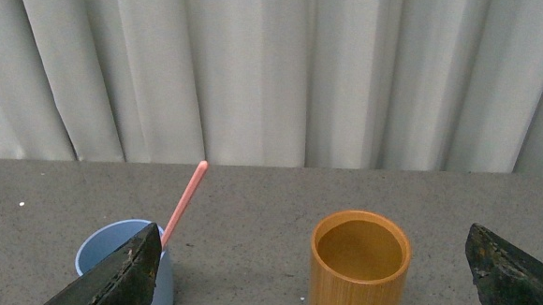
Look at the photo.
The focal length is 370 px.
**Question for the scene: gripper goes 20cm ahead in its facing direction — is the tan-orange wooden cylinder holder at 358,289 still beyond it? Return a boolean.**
False

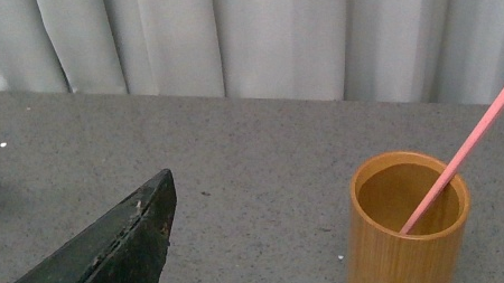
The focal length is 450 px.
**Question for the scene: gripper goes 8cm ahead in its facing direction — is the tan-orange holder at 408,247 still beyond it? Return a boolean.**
True

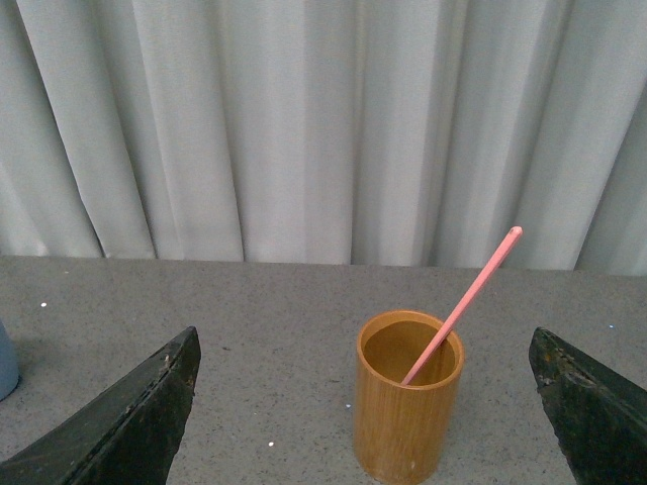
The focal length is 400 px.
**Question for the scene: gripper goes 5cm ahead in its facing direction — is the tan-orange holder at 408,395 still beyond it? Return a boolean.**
True

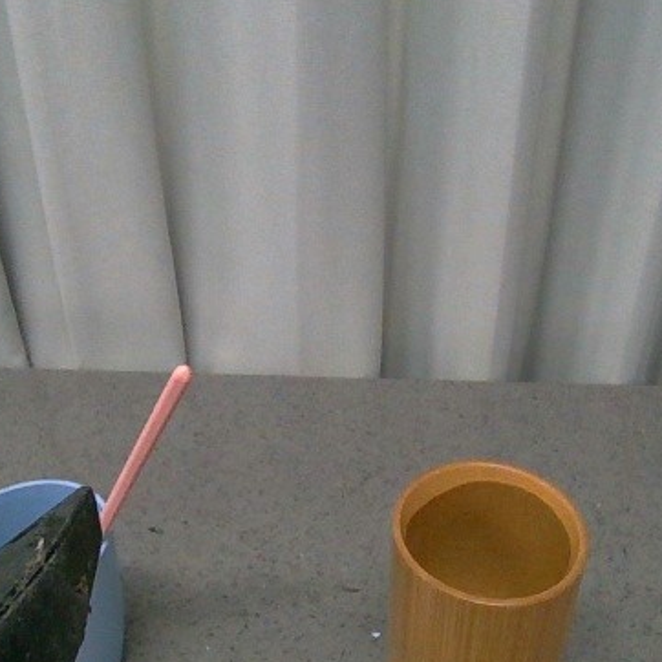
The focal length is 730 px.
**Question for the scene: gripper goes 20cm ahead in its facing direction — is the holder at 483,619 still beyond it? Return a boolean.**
False

